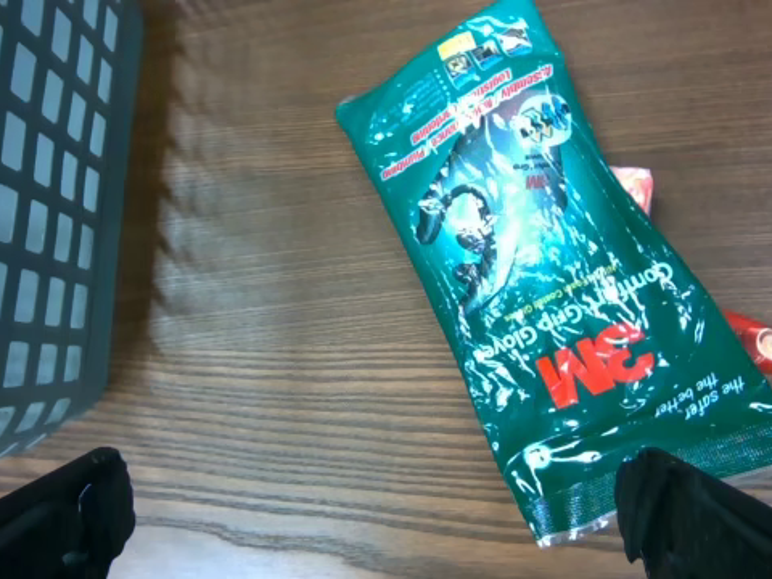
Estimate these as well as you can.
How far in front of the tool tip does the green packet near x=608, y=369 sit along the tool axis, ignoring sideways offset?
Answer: 15.6 cm
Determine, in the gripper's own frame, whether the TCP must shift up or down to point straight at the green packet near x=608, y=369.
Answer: down
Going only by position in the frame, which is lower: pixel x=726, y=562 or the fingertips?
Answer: pixel x=726, y=562
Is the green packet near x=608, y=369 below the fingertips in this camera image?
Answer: no
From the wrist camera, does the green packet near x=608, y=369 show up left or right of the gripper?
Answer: right
